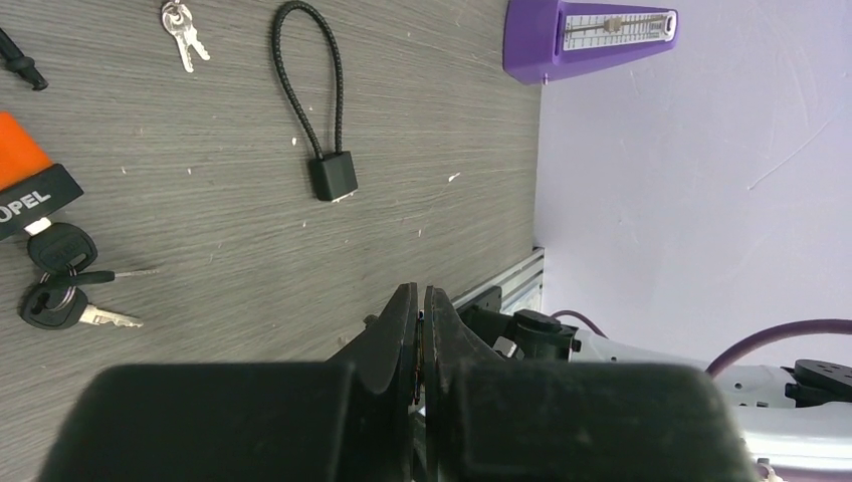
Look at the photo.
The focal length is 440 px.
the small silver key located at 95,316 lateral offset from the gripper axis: 6.5 inches left
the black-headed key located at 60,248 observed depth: 7.6 inches
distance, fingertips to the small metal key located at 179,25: 8.3 inches
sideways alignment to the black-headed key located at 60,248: 6.3 inches left
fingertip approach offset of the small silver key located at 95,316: 1.2 inches
